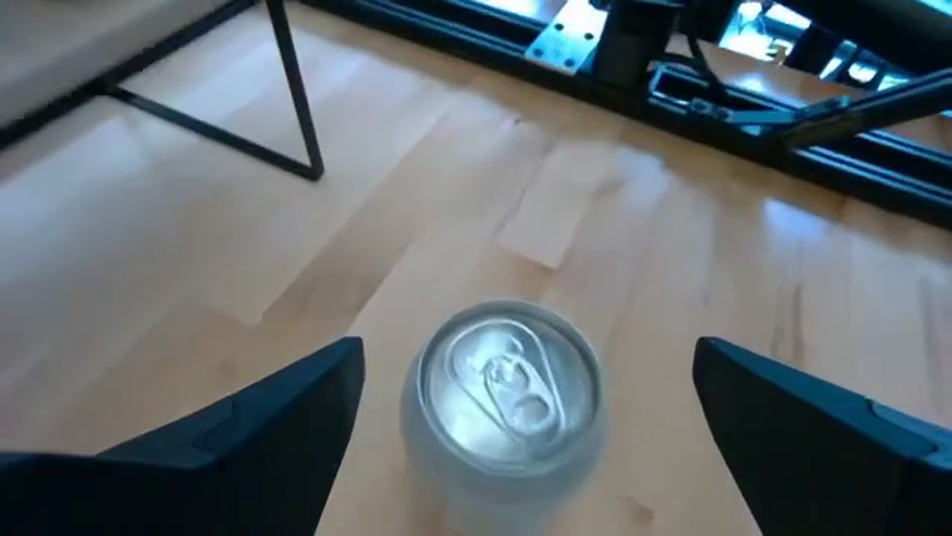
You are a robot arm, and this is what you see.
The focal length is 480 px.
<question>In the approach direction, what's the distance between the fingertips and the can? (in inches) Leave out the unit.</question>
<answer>0.7</answer>
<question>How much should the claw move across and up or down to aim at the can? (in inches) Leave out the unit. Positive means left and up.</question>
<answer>[+0.1, -1.2]</answer>
